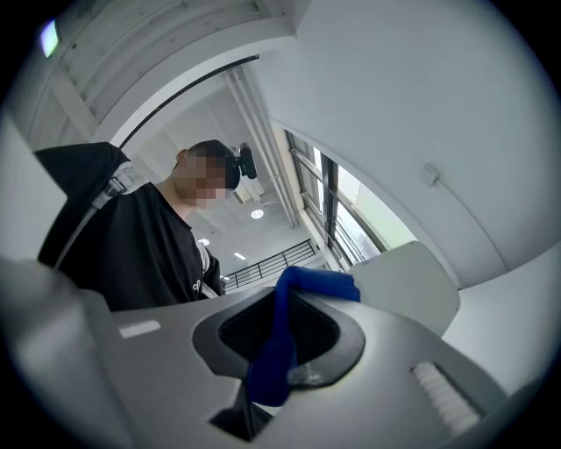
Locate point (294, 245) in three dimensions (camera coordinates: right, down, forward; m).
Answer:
(0.516, 0.982, 6.072)

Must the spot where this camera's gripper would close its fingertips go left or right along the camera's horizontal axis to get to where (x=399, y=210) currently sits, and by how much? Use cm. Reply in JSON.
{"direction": "right", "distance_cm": 74.0}

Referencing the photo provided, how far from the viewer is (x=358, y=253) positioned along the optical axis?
7.382ft

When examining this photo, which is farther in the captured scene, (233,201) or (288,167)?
(233,201)

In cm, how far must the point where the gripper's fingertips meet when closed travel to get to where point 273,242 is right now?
635.0

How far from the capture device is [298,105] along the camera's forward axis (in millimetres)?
1198

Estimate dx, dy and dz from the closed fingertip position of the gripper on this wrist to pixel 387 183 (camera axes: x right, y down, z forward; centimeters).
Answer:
(68.1, -31.1, 60.1)

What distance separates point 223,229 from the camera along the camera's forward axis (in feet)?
18.801

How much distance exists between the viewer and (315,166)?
259.0 centimetres

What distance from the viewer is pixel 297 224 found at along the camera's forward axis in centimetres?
667.4

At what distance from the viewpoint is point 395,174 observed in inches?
24.18

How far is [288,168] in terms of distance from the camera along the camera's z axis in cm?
383.3

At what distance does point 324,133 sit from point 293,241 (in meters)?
5.361

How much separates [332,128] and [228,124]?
3.436 metres

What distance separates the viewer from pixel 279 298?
0.099 metres

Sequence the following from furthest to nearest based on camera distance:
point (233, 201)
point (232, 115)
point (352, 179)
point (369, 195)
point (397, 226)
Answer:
point (233, 201)
point (232, 115)
point (352, 179)
point (369, 195)
point (397, 226)

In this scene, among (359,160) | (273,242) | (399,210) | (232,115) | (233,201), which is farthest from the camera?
(273,242)

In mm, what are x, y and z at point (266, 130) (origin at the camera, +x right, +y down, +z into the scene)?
(-401, -2352, 2933)

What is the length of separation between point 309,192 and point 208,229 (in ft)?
14.753

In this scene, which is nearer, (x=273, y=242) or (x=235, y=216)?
(x=235, y=216)

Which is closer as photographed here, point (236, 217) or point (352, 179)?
point (352, 179)

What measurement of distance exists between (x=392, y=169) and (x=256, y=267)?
20.348 feet

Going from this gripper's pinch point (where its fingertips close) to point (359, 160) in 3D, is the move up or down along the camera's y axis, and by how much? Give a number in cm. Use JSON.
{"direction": "up", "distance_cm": 52.4}

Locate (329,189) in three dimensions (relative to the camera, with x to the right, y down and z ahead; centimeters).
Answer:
(79.7, -58.6, 218.9)

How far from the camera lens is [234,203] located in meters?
4.970

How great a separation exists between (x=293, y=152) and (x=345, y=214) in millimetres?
2165

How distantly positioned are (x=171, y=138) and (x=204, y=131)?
988 mm
